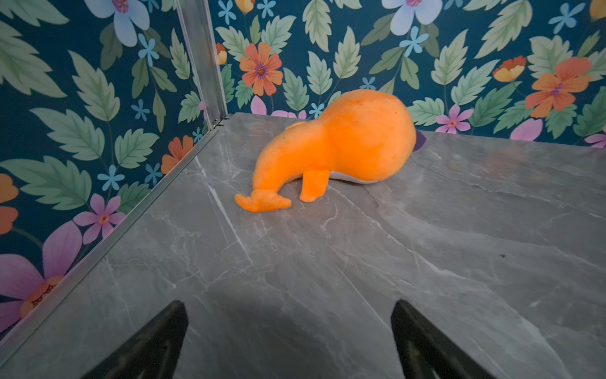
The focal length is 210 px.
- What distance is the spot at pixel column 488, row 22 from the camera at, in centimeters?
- Roughly 30.4 centimeters
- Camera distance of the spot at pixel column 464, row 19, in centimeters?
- Roughly 30.9 centimeters
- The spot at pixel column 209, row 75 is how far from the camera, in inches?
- Roughly 16.4 inches
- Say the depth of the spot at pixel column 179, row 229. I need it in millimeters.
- Roughly 234 millimeters
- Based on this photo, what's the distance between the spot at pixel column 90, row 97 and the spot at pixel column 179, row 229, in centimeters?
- Roughly 17.7 centimeters
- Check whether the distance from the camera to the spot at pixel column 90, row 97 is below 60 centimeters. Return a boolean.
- True
